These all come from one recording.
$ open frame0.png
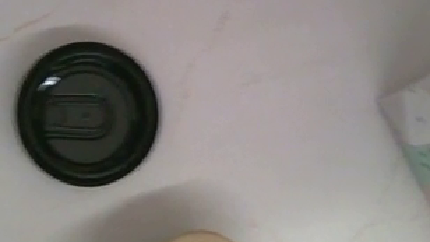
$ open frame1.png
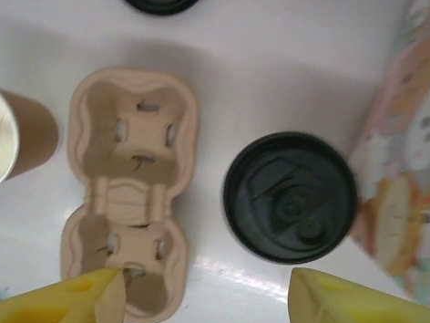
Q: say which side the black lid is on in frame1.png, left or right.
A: Right.
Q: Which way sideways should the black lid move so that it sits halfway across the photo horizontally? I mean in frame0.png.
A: Right.
